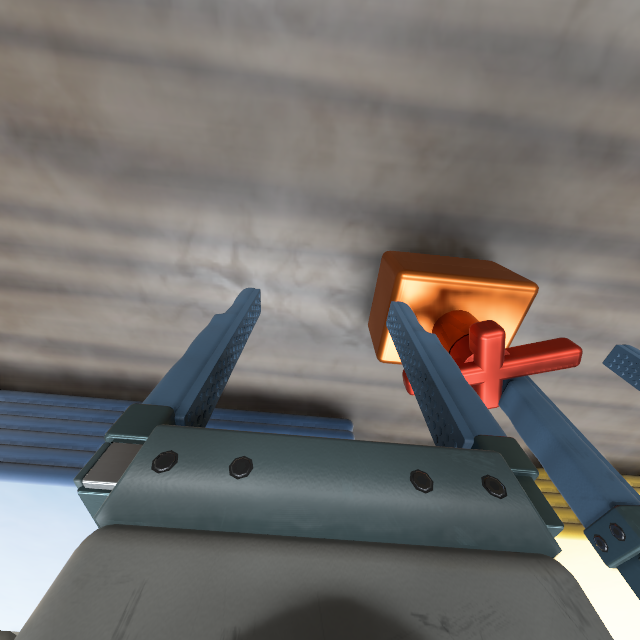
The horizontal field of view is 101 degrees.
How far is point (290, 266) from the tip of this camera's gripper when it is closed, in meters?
0.076

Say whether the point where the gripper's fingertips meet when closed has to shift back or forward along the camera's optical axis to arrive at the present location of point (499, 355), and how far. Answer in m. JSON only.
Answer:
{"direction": "back", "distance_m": 0.033}

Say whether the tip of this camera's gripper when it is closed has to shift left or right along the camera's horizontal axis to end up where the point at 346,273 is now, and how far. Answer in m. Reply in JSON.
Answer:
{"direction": "right", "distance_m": 0.020}

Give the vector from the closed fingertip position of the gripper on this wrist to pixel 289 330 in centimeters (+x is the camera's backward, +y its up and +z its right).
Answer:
(-9.0, -1.9, -3.3)

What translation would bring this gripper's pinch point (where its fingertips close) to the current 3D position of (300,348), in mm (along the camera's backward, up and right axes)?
(-100, -37, -23)

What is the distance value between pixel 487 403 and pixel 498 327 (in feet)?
0.160

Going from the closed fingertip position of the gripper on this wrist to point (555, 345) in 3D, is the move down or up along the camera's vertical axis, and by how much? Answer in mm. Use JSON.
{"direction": "down", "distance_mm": 22}

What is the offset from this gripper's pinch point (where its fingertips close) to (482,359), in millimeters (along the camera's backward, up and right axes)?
(31, -29, 81)

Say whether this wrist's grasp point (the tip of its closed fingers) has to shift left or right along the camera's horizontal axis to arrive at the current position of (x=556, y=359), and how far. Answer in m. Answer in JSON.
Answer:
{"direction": "right", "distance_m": 0.118}

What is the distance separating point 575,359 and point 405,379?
8.5 cm

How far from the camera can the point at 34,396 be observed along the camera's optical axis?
0.295 meters

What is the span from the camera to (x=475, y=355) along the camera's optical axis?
0.140 m

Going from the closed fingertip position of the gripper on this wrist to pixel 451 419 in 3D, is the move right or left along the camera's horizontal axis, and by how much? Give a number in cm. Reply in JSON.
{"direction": "right", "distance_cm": 3.9}

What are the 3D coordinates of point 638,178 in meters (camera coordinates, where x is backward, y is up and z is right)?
(-0.190, 0.102, 0.229)

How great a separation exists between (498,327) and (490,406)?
5.1cm

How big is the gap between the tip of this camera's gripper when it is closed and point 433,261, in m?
0.091

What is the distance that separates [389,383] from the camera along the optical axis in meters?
0.287

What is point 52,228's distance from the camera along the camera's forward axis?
217 mm

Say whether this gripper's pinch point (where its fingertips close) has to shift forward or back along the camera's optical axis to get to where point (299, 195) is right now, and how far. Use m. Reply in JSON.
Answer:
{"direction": "forward", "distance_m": 0.033}

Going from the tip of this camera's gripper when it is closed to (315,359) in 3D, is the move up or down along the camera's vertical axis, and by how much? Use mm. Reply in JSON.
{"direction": "down", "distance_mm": 49}
